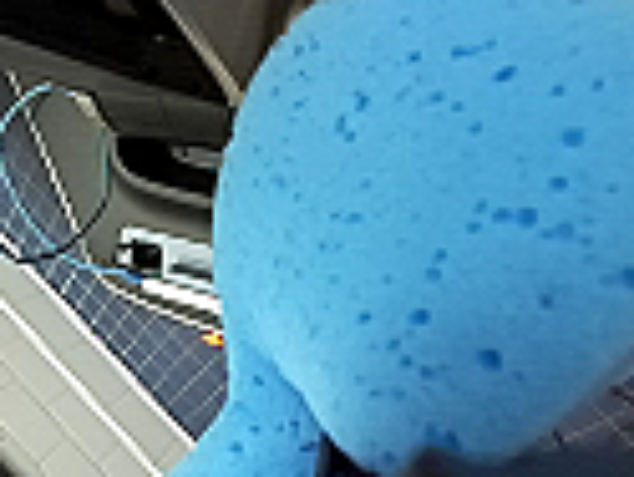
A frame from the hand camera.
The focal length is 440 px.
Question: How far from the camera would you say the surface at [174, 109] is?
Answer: 0.311 metres

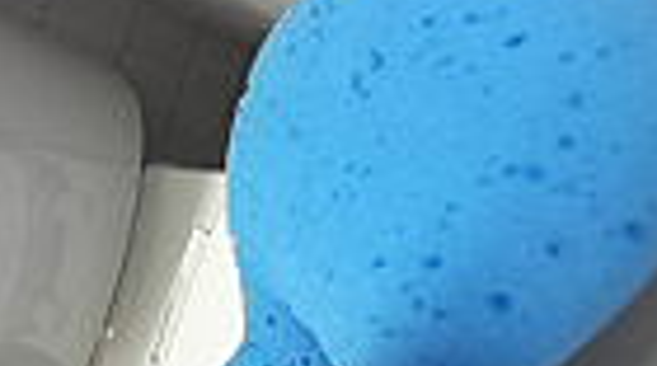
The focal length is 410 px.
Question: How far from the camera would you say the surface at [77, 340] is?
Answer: 0.310 metres

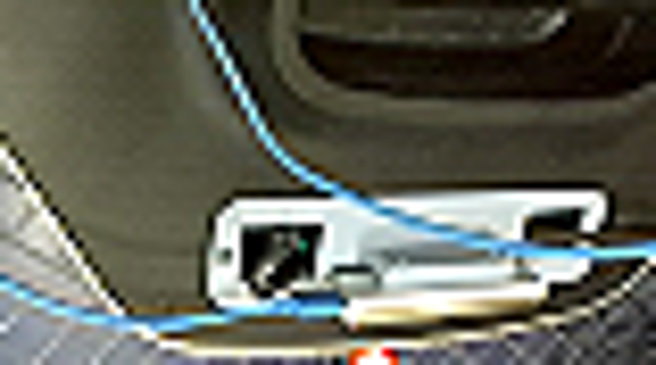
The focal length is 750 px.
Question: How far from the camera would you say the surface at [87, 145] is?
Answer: 0.298 metres

